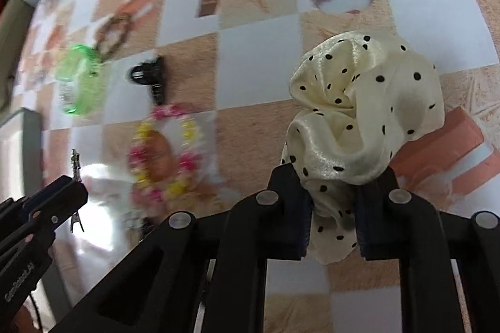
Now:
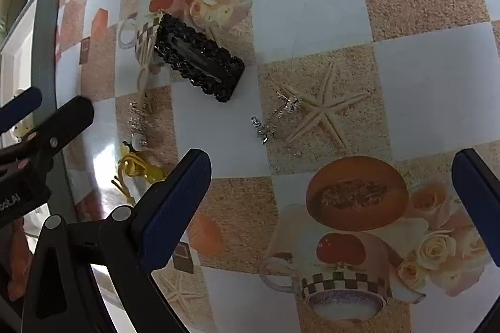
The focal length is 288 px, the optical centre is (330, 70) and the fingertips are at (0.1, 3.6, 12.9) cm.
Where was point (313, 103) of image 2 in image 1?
[278, 325]
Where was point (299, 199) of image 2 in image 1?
out of view
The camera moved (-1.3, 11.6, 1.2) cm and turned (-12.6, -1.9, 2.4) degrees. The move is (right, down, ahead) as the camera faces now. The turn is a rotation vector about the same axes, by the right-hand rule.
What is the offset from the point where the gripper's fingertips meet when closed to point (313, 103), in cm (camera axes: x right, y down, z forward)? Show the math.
Match in image 1: (278, 325)
Lens distortion: too large to triangulate
Depth by eye ≈ 15.0 cm
Right of the camera = (x − centre x) × depth / focal length = (313 − 330) × 15.0 / 288 = -0.9 cm
Down from the camera = (y − centre y) × depth / focal length = (103 − 70) × 15.0 / 288 = 1.7 cm
From the fingertips = (right, down, depth) − fingertips = (-0.9, 1.7, 15.0) − (0.1, 3.6, 12.9) = (-1.0, -1.9, 2.1) cm
Between the fingers? no
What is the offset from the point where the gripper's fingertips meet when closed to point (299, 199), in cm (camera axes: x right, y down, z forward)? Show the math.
Match in image 1: out of view, so can't triangulate
Depth by eye ≈ 14.4 cm
Right of the camera ≈ -1.7 cm
Down from the camera ≈ 7.0 cm
From the fingertips = (right, down, depth) − fingertips = (-1.7, 7.0, 14.4) − (0.1, 3.6, 12.9) = (-1.8, 3.4, 1.5) cm
Between the fingers? no
